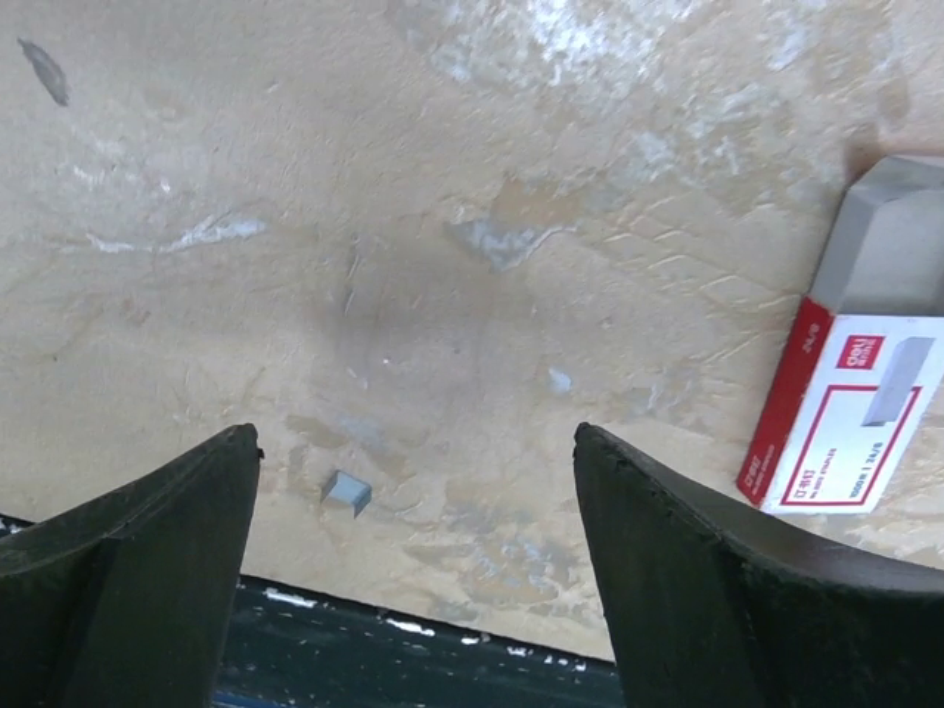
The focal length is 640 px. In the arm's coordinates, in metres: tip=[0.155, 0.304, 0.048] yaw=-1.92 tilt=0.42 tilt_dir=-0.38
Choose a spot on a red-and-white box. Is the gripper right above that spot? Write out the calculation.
Red-and-white box: at (927, 220)
Going straight down, the gripper lands at: (412, 395)
Gap right in the image ≈ 0.128 m
Gap up in the image ≈ 0.053 m
Image right, in the arm's axes = (cos(yaw), sin(yaw)) = (cos(-1.92), sin(-1.92)) = (-0.342, -0.940)
Image up, in the arm's axes = (-sin(yaw), cos(yaw)) = (0.940, -0.342)
Move = gap right * image right + gap up * image up = 0.128 * (-0.342, -0.940) + 0.053 * (0.940, -0.342) = (0.006, -0.138) m
Goal = tip + move = (0.155, 0.304) + (0.006, -0.138) = (0.161, 0.166) m
Distance to move = sqrt(0.006^2 + (-0.138)^2) = 0.138 m
Lined up (within 0.02 m)? 0.138 >= 0.02, so no
